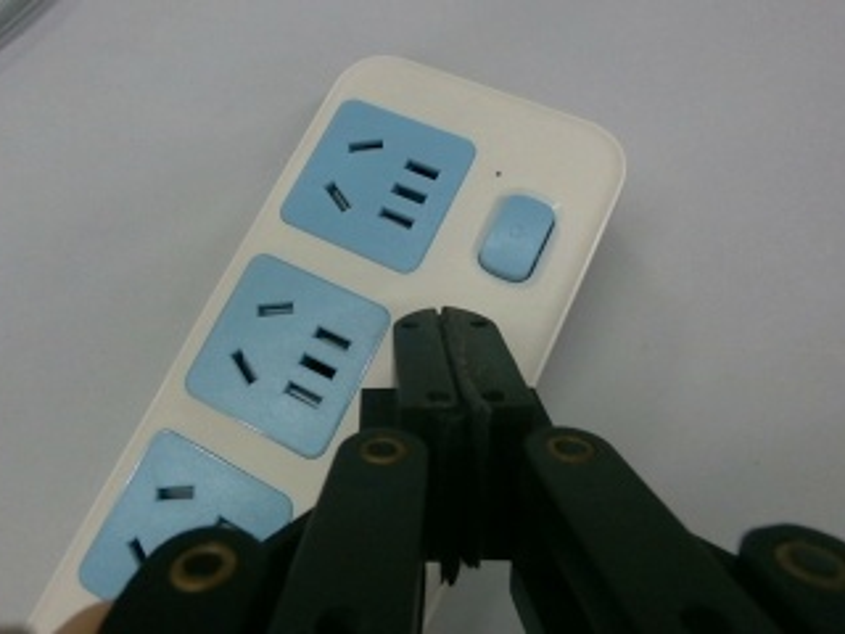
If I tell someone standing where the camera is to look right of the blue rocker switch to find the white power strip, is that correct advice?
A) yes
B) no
B
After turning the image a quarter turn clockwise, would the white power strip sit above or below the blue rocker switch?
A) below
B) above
B
